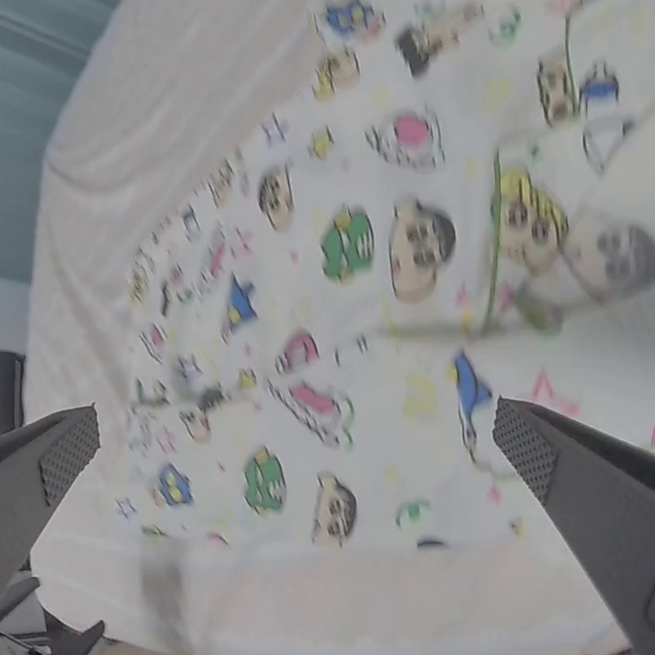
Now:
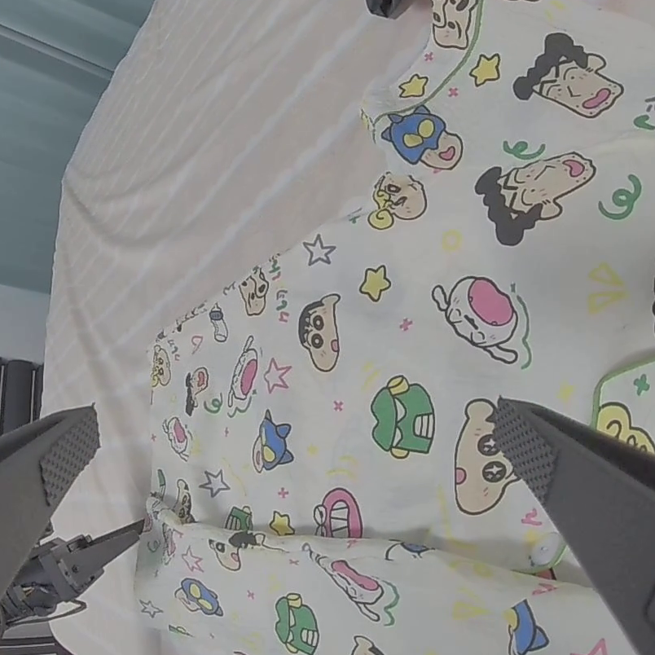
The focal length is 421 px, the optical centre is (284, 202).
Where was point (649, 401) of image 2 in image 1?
[546, 166]
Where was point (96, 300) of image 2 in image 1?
[78, 250]
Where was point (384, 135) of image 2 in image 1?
[324, 22]
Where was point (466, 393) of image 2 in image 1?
[395, 199]
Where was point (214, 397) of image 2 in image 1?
[187, 288]
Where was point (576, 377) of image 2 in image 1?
[480, 158]
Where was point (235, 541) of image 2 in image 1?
[204, 404]
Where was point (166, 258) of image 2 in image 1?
[144, 188]
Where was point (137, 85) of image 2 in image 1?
[115, 55]
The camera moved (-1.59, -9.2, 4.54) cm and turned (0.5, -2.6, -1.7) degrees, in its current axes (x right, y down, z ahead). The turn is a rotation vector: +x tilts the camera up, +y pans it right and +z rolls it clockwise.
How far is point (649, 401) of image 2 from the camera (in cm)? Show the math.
Match in image 1: (546, 166)
Lens distortion: too large to triangulate
Estimated depth ≈ 12.7 cm
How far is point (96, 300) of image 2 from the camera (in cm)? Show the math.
Match in image 1: (78, 250)
Lens distortion: too large to triangulate
Estimated depth ≈ 73.1 cm
